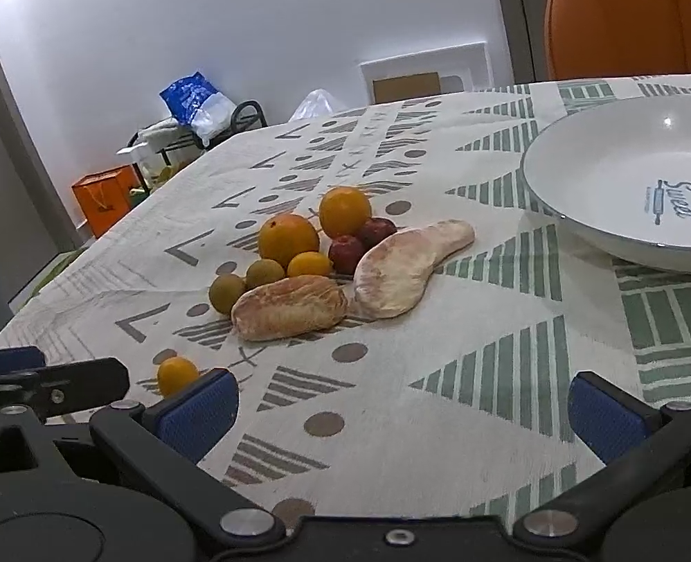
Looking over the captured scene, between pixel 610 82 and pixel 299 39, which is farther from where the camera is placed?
pixel 299 39

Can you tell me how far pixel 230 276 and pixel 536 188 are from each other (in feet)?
0.639

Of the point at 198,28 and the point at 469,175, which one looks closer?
the point at 469,175

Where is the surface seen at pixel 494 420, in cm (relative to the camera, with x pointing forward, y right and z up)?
(20.3, 6.1, -5.9)

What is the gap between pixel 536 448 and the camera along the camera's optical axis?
18.5 centimetres

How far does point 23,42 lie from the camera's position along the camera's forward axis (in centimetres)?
219.8

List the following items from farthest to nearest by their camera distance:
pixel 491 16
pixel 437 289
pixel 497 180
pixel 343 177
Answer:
pixel 491 16, pixel 343 177, pixel 497 180, pixel 437 289

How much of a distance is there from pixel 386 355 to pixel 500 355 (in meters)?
0.057

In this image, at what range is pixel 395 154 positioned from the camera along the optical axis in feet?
1.475

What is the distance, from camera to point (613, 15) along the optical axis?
2.008ft

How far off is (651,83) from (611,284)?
33.1cm

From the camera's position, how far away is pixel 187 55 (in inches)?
77.51

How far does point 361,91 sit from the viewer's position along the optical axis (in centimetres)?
183.2

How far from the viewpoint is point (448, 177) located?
1.252 feet

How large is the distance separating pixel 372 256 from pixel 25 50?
2.886 m

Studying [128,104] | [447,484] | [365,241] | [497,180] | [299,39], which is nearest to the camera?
[447,484]

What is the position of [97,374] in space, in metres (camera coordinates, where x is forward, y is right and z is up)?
(0.187, -0.099, -0.038)

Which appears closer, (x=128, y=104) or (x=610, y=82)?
(x=610, y=82)

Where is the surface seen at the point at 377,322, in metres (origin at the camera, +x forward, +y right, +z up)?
(0.280, 0.017, -0.022)

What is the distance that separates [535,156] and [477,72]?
58.94 inches

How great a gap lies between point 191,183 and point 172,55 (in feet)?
5.717

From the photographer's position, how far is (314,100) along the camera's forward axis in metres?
1.748

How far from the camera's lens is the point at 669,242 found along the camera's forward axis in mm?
245
